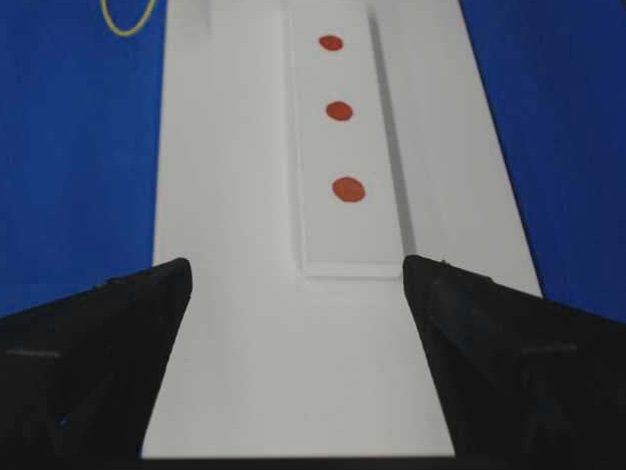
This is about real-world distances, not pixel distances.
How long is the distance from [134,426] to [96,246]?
0.254m

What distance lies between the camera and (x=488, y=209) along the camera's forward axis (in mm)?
411

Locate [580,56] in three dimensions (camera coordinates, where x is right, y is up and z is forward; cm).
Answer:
(20.4, 13.6, 50.2)

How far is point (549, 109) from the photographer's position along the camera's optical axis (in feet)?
1.537

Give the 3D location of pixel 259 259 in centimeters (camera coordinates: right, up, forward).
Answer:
(-3.0, -1.4, 36.7)

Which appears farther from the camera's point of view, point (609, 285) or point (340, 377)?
point (609, 285)

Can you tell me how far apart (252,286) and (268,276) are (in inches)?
0.44

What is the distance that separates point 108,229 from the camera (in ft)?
1.215

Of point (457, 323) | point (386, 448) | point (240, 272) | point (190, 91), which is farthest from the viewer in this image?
point (190, 91)

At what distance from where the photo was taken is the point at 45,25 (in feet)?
1.477

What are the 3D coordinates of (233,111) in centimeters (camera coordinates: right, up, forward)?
(-5.2, 8.0, 42.6)

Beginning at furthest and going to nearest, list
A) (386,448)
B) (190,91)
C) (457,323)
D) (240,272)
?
(190,91), (240,272), (386,448), (457,323)

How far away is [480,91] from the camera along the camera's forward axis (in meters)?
0.471

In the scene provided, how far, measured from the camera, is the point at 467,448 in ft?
0.418

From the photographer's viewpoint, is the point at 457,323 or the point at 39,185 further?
the point at 39,185

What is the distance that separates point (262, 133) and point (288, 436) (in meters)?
0.195

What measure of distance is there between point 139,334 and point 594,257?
0.351 metres

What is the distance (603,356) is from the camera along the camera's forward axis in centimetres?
8.5

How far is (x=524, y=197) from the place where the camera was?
42.2 cm

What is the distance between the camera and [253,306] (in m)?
0.350

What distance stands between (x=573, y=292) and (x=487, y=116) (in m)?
0.139

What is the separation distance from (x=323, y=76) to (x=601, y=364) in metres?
0.367

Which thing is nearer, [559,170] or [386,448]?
[386,448]
